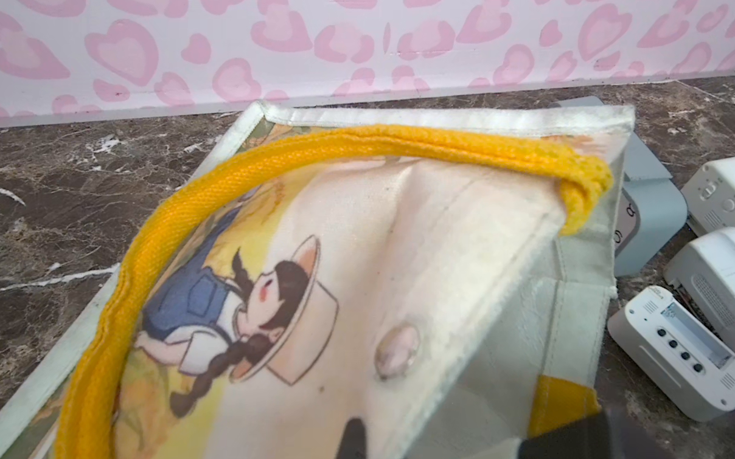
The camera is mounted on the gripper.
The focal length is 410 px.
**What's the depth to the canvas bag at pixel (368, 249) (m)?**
0.136

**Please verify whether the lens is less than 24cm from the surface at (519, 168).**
Yes.

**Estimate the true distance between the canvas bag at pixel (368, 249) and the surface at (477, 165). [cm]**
4.4

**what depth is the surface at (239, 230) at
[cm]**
17.2

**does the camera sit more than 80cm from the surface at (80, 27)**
No.

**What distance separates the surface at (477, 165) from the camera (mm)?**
129

